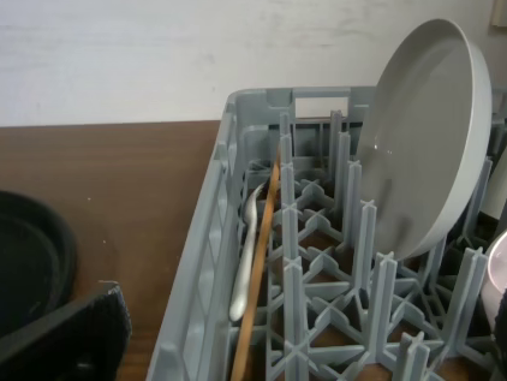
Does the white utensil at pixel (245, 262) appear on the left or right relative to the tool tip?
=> Left, as far as I can tell.
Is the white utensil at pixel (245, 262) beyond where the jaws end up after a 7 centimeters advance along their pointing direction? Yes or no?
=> Yes
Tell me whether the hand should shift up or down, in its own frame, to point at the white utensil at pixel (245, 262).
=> It's down.
